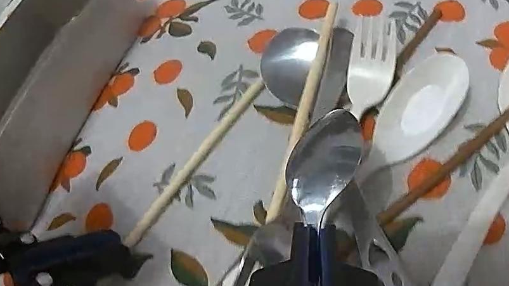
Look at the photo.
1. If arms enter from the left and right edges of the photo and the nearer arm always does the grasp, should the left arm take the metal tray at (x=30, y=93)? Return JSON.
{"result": "yes"}
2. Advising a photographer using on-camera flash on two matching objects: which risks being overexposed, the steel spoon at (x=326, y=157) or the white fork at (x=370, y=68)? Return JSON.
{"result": "the steel spoon"}
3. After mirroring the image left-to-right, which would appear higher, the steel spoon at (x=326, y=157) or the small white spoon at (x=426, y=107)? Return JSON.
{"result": "the small white spoon"}
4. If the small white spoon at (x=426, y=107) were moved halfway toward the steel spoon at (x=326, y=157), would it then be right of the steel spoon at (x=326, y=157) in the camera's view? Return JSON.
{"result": "yes"}
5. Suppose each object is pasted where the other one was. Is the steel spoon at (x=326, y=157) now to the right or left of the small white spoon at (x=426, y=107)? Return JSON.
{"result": "right"}
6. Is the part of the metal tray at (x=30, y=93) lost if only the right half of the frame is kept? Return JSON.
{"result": "yes"}
